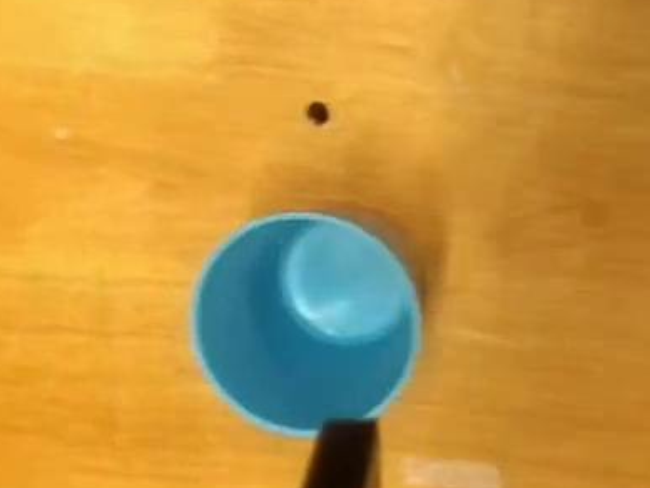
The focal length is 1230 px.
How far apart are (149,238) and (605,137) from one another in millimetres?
195

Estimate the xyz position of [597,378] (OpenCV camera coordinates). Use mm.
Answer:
(114, 56, 503)

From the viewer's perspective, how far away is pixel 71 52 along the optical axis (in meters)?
0.529

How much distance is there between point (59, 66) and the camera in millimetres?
531

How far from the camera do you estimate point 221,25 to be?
1.683 ft

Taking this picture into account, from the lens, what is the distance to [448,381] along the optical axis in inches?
20.35

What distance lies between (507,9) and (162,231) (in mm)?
170

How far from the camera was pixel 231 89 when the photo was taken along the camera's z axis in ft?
1.695

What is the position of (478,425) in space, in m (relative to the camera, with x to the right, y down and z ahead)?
(0.066, 0.078, 0.517)

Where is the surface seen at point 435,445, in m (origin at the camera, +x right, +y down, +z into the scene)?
(0.048, 0.087, 0.523)

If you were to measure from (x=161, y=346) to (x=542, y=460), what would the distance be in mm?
171

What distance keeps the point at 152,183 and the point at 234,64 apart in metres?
0.061

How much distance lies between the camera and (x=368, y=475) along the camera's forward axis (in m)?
0.136

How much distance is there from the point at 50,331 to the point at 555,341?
21.8cm

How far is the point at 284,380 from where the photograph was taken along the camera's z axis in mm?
473

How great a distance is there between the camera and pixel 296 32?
0.507 m

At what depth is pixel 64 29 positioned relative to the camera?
1.731 ft

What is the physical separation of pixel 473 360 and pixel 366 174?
0.292 ft
